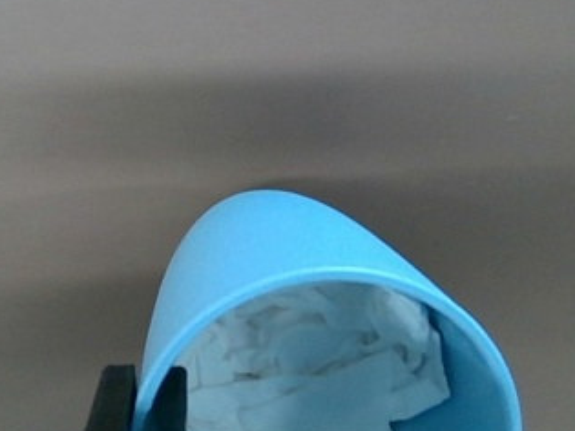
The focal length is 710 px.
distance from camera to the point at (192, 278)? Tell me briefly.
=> Roughly 16.5 centimeters from the viewpoint.
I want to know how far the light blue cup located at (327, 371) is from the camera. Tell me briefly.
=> The depth is 19.4 centimeters.
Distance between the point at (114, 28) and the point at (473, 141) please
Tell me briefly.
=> Just about 14.0 centimeters.
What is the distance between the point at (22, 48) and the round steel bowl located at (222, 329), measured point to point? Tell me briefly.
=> I can't see the round steel bowl here.
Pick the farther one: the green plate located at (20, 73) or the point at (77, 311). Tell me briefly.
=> I'd need a view that shows the green plate, and this one doesn't.
